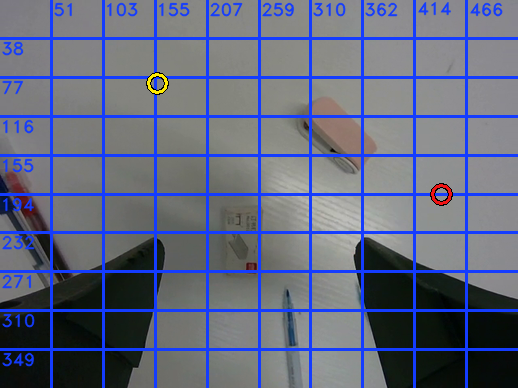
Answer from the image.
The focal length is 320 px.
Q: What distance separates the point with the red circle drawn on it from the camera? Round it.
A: 0.27m
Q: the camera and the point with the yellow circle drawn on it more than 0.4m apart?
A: no
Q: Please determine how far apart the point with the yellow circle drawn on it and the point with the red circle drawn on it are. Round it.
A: 0.25m
